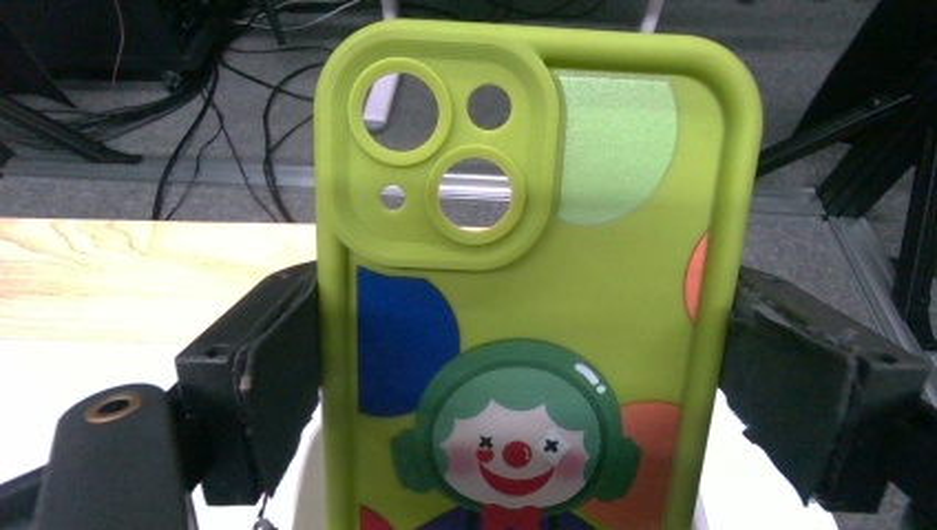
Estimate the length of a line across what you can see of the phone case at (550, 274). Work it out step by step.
Actual size ≈ 7.1 cm
Opposite edges: (321, 274), (734, 274)
Size in the image = 734 − 321 = 413 px
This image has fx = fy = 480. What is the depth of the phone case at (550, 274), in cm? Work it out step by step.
Distance from the camera = focal length × actual size ÷ size in the image = 480 × 7.1 ÷ 413 = 8.3 cm
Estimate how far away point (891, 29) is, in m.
0.84
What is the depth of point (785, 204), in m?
1.15
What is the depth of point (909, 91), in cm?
92.0
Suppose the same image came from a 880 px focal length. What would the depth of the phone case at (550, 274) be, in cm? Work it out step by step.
Distance from the camera = focal length × actual size ÷ size in the image = 880 × 7.1 ÷ 413 = 15.1 cm
